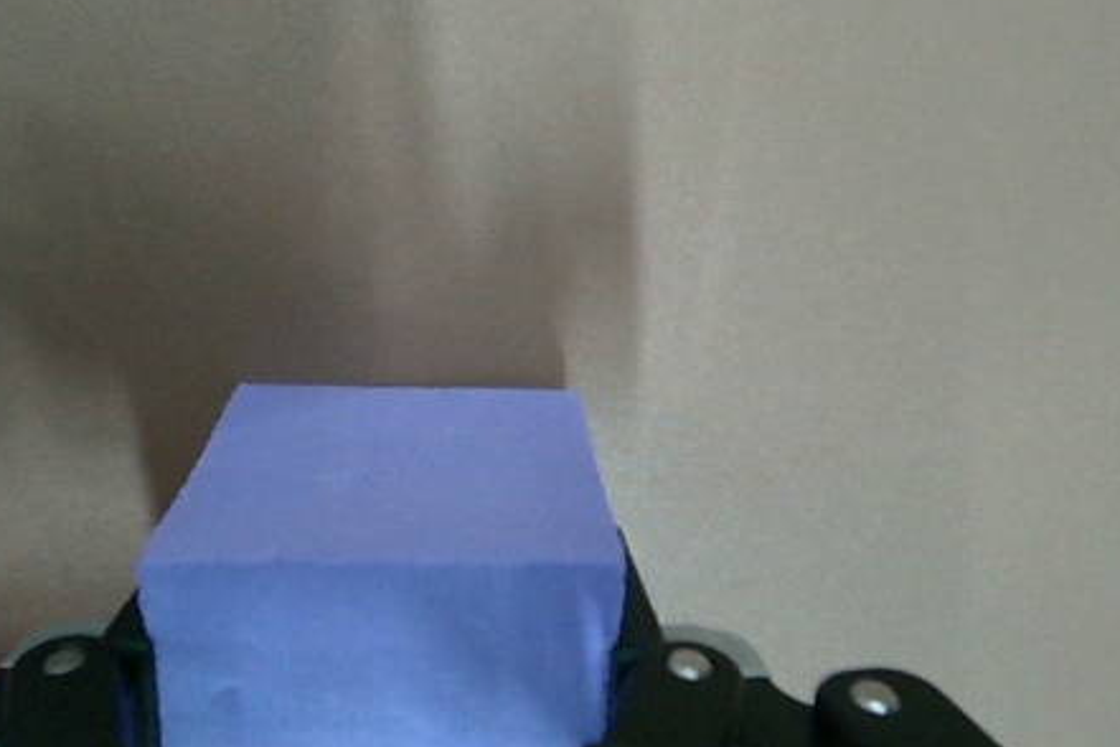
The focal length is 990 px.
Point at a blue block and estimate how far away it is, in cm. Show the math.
Pixel: (384, 567)
Endpoints: (143, 609), (620, 609)
Size in the image = 620 - 143 = 477 px
Physical size: about 5.5 cm
Distance from the camera = focal length * physical size / size in the image = 990 * 5.5 / 477 = 11.4 cm
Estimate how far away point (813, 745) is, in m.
0.11
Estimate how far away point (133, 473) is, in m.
0.17
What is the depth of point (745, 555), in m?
0.18
